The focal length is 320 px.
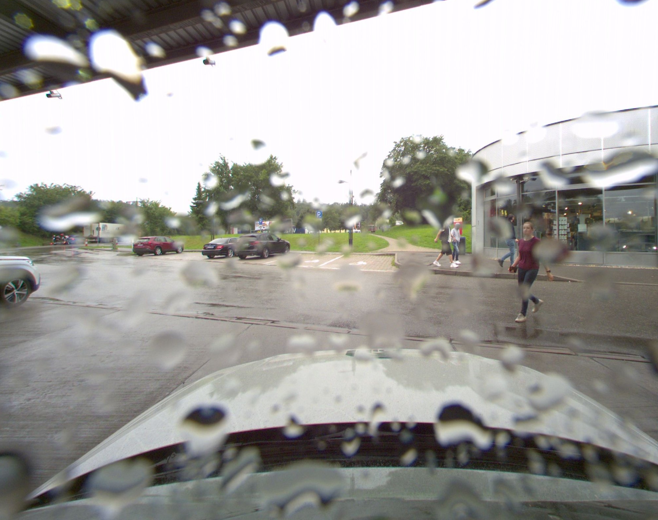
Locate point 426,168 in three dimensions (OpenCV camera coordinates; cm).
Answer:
(1244, -1143, 3868)

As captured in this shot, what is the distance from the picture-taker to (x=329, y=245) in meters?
27.8

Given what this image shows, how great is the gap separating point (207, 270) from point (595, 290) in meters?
21.2

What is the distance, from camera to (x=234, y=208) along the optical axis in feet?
185

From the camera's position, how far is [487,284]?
27.9 ft

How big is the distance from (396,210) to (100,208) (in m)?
69.9

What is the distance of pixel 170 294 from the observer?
8.76 meters

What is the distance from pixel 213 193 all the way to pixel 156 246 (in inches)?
985

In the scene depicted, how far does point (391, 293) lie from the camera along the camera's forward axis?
301 inches

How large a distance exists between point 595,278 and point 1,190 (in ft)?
222

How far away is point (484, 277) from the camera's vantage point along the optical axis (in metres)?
9.65

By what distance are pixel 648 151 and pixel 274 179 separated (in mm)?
48157

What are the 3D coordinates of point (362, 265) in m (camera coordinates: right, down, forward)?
(1.59, 0.25, 14.66)

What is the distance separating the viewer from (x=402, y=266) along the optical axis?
41.4 feet

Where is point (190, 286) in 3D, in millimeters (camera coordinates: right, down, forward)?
(-3940, 708, 9951)

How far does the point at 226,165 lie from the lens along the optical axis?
183ft

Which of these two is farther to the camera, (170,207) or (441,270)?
(170,207)

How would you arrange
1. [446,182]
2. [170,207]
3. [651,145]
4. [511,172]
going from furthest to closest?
[170,207], [446,182], [511,172], [651,145]

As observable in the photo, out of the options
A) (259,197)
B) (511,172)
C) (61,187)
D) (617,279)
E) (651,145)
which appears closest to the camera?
(617,279)

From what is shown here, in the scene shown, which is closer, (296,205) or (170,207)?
(296,205)

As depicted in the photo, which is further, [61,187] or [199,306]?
[61,187]

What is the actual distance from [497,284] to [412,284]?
2308 mm

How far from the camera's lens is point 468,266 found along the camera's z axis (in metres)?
10.9
